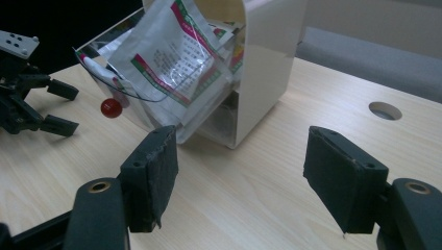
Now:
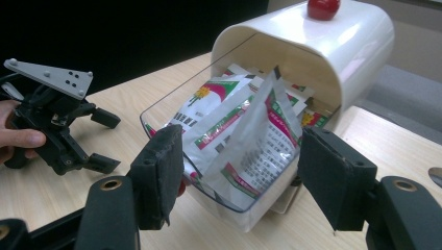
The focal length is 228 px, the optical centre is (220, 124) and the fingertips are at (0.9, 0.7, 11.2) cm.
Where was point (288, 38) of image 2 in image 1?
out of view
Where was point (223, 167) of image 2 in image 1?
[132, 57]
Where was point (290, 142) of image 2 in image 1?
[206, 50]
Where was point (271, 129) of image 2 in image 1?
[186, 38]
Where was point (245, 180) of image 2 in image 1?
[165, 82]
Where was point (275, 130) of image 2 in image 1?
[190, 39]
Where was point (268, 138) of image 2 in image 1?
[184, 46]
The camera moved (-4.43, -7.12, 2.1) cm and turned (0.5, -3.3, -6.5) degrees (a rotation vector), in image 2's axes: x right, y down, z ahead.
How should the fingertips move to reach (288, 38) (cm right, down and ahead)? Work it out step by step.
Match in image 1: out of view, so can't triangulate
Depth by eye ≈ 16.0 cm
Right of the camera ≈ 4.8 cm
Down from the camera ≈ -6.2 cm
From the fingertips = (right, down, depth) - fingertips = (4.8, -6.2, 16.0) - (0.9, 0.7, 11.2) = (3.9, -6.9, 4.8) cm
Between the fingers? no
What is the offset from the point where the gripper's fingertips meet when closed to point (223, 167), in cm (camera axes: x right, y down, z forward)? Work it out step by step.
Match in image 1: (132, 57)
Lens distortion: small
Corrected for the turn = (132, 57) rotated by (-0.5, 3.3, 6.5) degrees = (155, 52)
Shift in y = 52 - 167 = -115 px
Pixels from centre = 52 - 124 = -72 px
Depth = (focal length * move down - pixels from centre * move ahead) / shift = (228 * (-7.12) - (-72) * 2.1) / (-115) = (-1623.36 - (-151.2)) / (-115) = -1472.16 / (-115) = 12.8 cm
Right of the camera = (x - centre x) * depth / focal length = (223 - 220) * 12.8 / 228 = 0.2 cm
Down from the camera = (y - centre y) * depth / focal length = (167 - 124) * 12.8 / 228 = 2.4 cm
From the fingertips = (right, down, depth) - fingertips = (0.2, 2.4, 12.8) - (0.9, 0.7, 11.2) = (-0.7, 1.7, 1.6) cm
Between the fingers? no
